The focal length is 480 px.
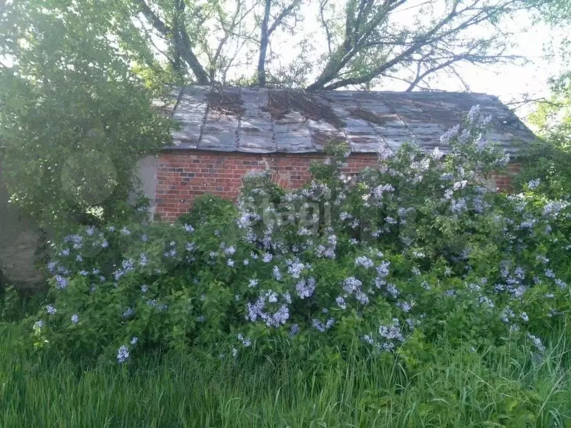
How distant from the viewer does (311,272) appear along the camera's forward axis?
445 cm

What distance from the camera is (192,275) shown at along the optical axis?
4812mm

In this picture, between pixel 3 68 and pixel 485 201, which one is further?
pixel 485 201

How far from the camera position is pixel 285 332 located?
398 cm

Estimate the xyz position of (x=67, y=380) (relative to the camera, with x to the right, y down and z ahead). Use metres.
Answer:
(-1.60, 1.22, 3.53)

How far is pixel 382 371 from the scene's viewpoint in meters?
3.64

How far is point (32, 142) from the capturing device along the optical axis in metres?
5.11

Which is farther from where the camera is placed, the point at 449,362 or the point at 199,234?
the point at 199,234

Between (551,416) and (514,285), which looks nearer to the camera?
(551,416)

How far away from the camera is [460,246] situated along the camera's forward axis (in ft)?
18.9

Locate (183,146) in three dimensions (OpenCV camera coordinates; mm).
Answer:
(-1512, -1001, 7109)

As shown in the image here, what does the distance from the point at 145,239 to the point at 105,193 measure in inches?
43.4

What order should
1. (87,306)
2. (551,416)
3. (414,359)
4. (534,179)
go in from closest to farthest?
(551,416), (414,359), (87,306), (534,179)

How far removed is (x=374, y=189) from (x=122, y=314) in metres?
3.46

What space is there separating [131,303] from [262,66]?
11.8 meters

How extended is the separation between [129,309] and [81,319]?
387 millimetres

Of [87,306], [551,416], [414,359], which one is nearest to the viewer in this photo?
[551,416]

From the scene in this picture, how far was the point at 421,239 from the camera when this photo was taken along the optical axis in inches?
236

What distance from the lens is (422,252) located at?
5.70m

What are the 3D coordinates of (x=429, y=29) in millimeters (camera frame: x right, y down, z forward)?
(4043, -5190, 13547)

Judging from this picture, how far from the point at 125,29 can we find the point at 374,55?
9.49m

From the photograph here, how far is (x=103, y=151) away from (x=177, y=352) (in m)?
2.52

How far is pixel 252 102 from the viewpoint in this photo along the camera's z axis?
30.8 ft
